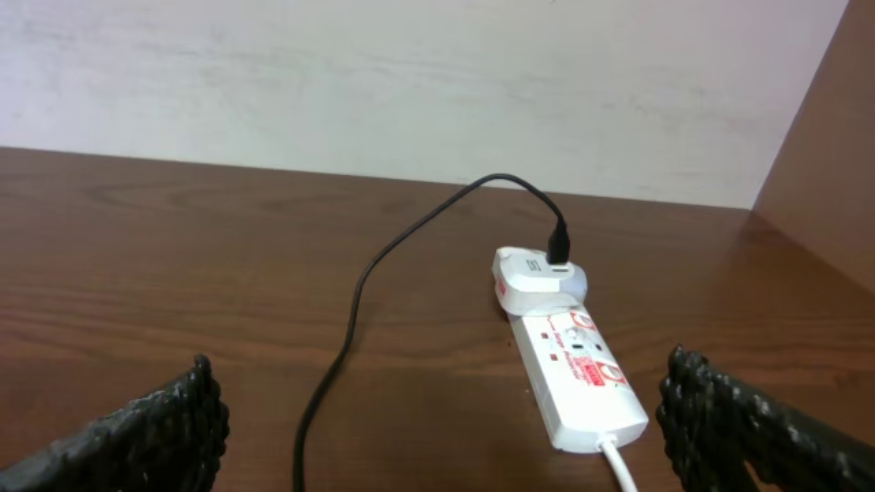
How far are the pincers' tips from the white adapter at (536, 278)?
25.7 cm
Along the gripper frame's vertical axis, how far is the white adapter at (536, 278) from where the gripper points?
9.4 cm down
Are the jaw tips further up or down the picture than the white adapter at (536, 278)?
down
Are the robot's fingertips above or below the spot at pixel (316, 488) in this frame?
above
